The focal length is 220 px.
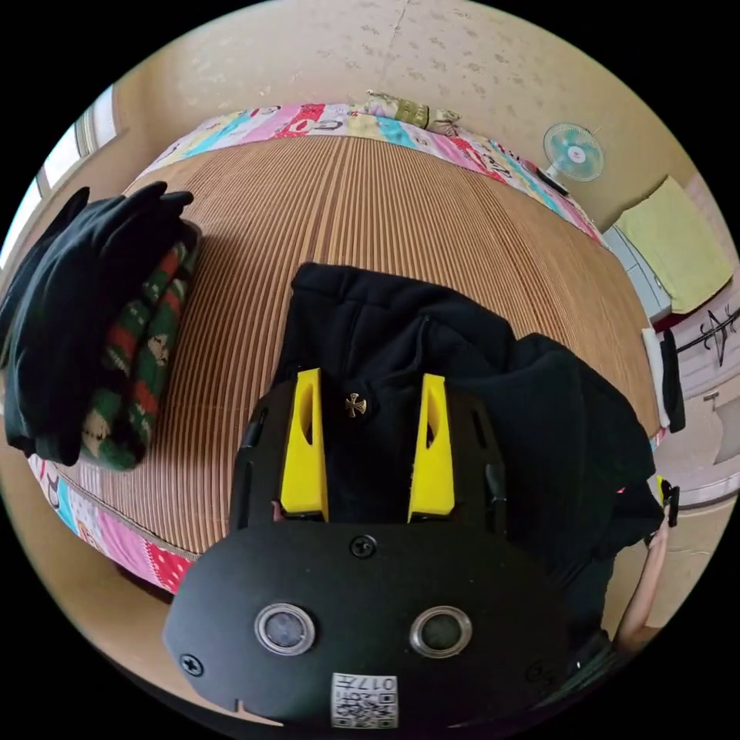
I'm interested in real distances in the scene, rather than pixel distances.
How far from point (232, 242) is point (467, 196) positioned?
1.574 feet

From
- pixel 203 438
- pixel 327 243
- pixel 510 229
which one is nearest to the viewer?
pixel 203 438

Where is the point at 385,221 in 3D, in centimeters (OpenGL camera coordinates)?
(2.1, 22.8, -27.2)

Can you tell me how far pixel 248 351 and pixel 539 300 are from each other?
0.437m

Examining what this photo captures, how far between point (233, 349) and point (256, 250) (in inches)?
5.21

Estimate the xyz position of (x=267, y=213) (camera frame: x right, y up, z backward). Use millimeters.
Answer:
(-149, 236, -240)

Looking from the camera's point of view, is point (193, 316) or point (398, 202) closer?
point (193, 316)

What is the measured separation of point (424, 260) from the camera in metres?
0.263

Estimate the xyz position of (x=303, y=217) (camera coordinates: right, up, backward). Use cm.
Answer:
(-9.5, 22.3, -24.8)

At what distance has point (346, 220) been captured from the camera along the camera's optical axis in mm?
257

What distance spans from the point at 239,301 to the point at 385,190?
0.314 meters

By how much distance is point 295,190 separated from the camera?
263 mm

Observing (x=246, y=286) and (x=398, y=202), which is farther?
(x=398, y=202)

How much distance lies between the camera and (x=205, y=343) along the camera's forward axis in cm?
17.9

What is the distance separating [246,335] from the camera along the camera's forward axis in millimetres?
188

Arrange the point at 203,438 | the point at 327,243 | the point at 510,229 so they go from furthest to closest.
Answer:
the point at 510,229
the point at 327,243
the point at 203,438

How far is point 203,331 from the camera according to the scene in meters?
0.183

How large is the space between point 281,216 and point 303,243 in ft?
0.232

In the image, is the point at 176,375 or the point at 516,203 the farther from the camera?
the point at 516,203

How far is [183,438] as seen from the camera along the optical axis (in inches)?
6.00

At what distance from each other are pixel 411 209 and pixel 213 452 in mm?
423

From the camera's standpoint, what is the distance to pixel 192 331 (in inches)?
7.11

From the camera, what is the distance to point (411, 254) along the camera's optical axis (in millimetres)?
261
